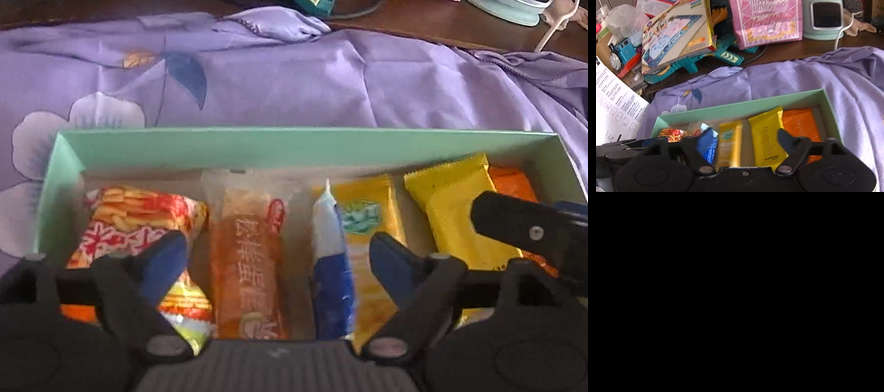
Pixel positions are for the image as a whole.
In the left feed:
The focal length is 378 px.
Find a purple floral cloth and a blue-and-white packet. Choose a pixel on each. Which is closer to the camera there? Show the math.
Purple floral cloth: pixel (273, 74), depth ≈ 31.1 cm
Blue-and-white packet: pixel (331, 272), depth ≈ 20.6 cm
Compare the depths: 20.6 < 31.1
Closer: blue-and-white packet
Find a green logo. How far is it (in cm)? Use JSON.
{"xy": [366, 221], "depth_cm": 23.9}
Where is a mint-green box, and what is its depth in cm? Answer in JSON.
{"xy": [303, 141], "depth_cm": 22.9}
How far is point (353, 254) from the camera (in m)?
0.227
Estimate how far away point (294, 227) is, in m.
0.233
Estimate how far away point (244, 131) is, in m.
0.215
